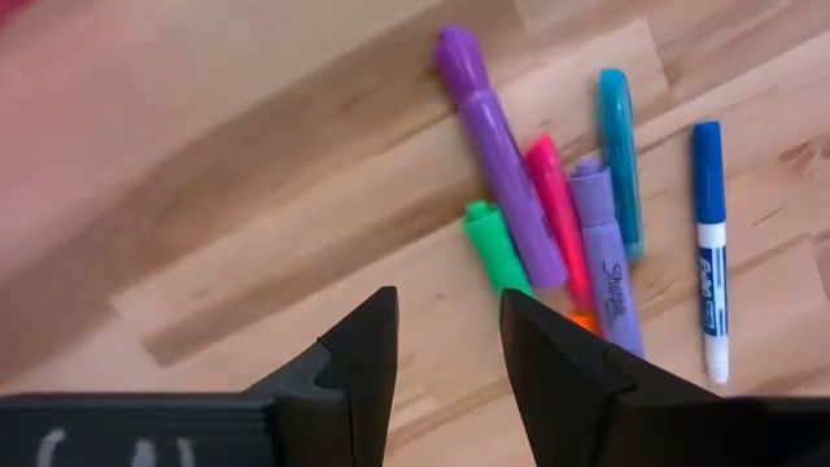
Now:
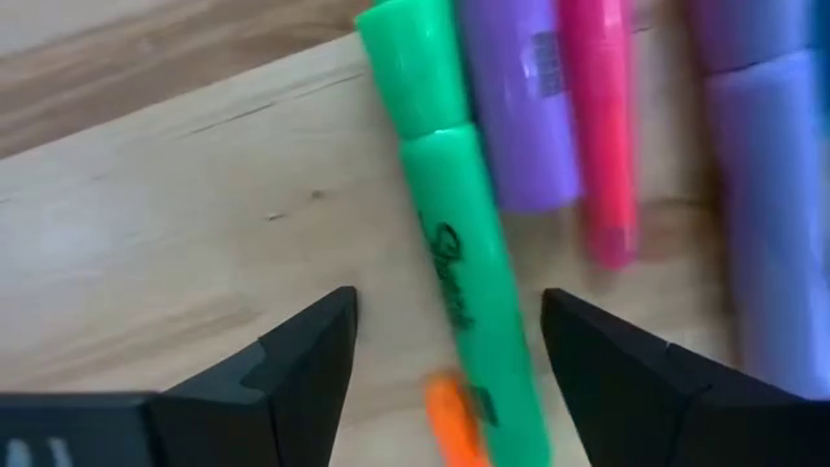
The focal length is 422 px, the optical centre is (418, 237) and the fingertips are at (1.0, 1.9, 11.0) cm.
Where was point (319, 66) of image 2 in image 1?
[436, 240]
